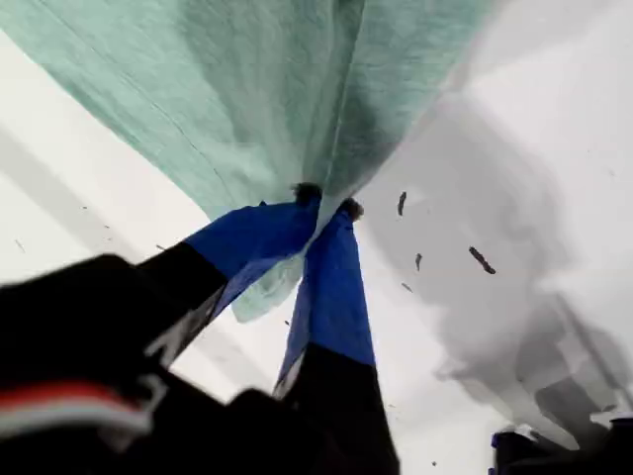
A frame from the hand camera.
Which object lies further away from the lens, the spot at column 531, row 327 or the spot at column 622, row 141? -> It would be the spot at column 531, row 327.
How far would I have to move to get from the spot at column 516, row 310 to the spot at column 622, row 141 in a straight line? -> About 8.2 centimetres, straight-line.
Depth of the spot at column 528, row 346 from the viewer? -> About 21.2 centimetres from the camera.
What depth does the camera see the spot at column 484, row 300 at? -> Estimated at 20.3 centimetres.
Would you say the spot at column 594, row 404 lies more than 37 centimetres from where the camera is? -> no
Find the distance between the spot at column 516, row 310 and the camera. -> Roughly 20.1 centimetres from the viewpoint.
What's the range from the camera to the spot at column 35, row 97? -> Approximately 21.0 centimetres.
